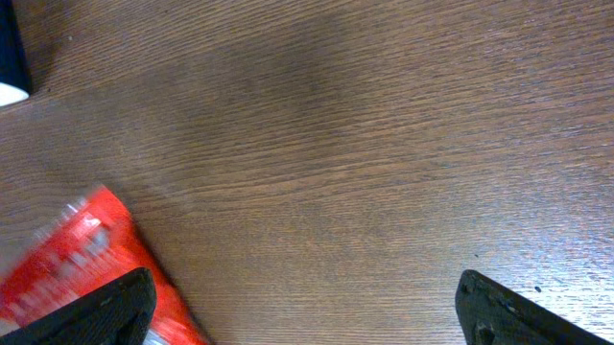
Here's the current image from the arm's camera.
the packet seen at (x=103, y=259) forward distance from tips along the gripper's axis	10.9 cm
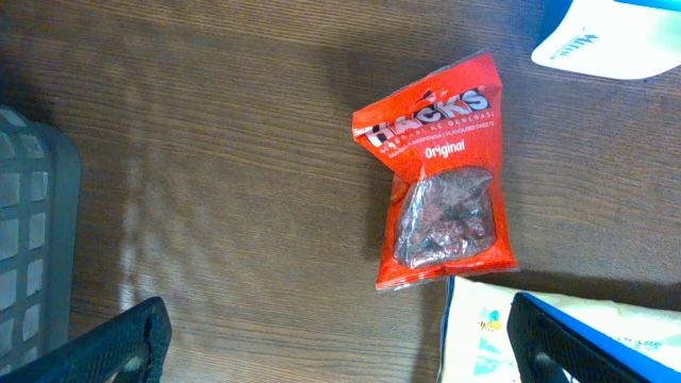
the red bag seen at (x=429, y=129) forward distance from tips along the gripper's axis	14.6 cm
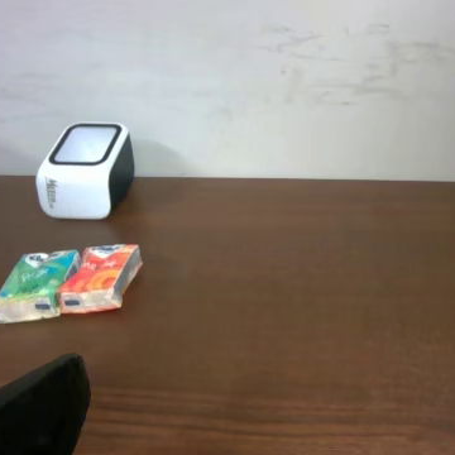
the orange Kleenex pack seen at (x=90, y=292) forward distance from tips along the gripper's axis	22.1 cm
